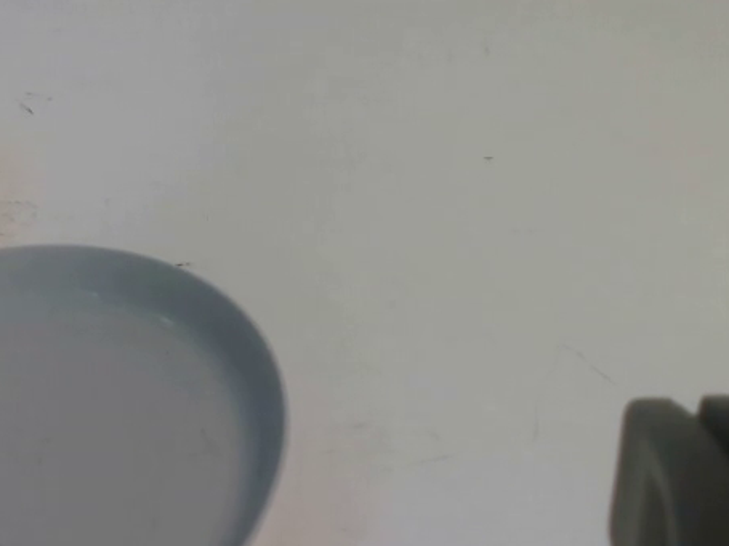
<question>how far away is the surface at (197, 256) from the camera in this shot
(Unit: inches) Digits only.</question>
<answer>14.0</answer>
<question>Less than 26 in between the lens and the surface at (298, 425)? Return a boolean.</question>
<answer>True</answer>
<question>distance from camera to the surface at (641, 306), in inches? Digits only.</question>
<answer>13.7</answer>
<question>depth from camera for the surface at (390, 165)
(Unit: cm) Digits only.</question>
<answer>40.9</answer>
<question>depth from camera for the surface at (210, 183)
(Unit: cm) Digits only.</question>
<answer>39.2</answer>
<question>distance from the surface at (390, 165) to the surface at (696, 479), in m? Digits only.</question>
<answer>0.321</answer>
